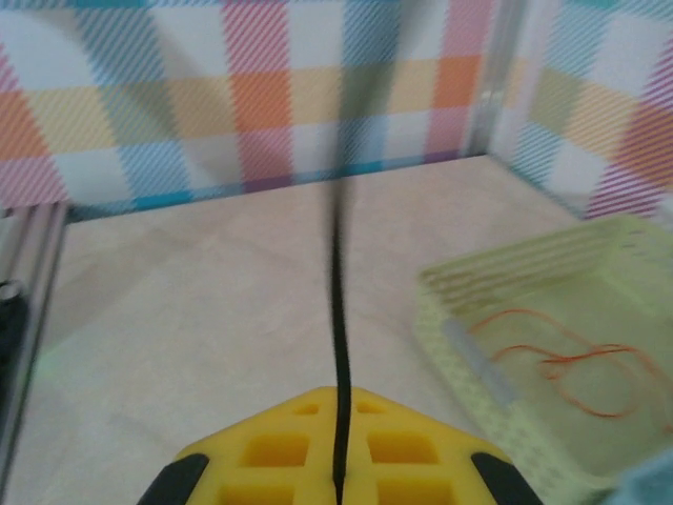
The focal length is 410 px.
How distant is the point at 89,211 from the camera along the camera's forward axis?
0.637 meters

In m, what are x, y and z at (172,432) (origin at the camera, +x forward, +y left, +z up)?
(0.340, 0.131, -0.148)

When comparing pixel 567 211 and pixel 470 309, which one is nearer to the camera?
pixel 470 309

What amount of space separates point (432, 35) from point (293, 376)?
57.3 centimetres

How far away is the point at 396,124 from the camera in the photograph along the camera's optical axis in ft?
2.413

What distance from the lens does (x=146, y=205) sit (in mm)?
663

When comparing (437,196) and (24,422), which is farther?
(437,196)

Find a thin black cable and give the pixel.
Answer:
(339,305)

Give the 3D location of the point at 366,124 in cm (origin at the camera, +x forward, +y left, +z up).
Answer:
(71.4, -6.0, 22.3)

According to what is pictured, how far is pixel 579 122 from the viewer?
61.1 centimetres

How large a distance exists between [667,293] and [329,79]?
1.709 feet

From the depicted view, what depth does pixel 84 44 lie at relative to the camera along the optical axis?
1.665 feet

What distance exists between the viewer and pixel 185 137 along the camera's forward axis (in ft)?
2.029

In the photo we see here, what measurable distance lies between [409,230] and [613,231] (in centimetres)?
23.8

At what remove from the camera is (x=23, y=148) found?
0.554 meters

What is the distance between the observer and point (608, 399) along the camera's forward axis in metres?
0.366

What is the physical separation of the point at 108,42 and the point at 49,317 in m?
0.343

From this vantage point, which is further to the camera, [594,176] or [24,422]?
[594,176]
